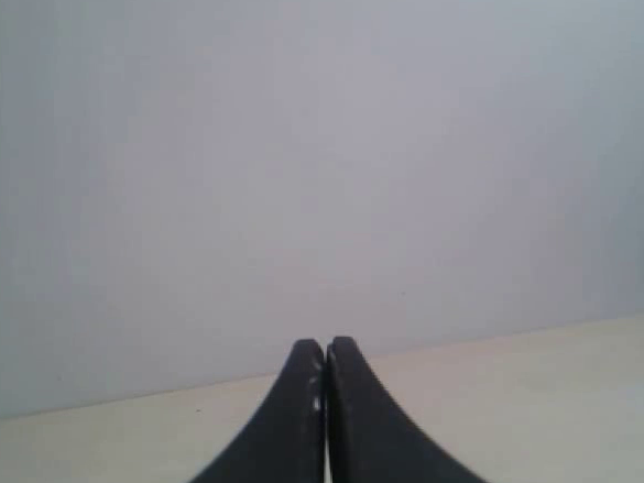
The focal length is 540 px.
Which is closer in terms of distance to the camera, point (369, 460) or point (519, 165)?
point (369, 460)

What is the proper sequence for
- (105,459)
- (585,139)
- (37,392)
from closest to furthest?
(105,459), (585,139), (37,392)

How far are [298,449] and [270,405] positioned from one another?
14mm

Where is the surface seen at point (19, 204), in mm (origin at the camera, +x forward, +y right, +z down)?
(646, -360, -45)

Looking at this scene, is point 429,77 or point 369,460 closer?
point 369,460

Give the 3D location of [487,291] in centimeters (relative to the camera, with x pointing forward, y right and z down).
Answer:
(68.2, 20.6, 6.2)

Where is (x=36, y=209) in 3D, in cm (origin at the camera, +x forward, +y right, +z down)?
(64.8, -34.0, -3.8)

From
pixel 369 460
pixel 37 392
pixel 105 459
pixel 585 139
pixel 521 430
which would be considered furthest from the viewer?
pixel 37 392

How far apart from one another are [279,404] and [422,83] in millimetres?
579

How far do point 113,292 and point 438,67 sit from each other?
18.59 inches

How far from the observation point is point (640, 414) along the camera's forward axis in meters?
0.52

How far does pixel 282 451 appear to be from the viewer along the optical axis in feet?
0.25

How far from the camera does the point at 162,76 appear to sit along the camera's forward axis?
0.61m

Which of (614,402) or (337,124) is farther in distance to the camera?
(337,124)

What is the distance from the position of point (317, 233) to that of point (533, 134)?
0.28m

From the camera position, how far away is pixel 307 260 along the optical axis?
0.67 m

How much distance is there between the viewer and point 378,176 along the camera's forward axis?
0.64m

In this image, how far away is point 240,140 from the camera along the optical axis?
631 millimetres

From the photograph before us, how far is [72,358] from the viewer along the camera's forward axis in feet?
2.28

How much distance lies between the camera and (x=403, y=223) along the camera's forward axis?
0.66 m

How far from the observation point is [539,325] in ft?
2.29

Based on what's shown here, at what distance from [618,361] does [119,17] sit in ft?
2.19

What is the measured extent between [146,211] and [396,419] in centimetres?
61.0
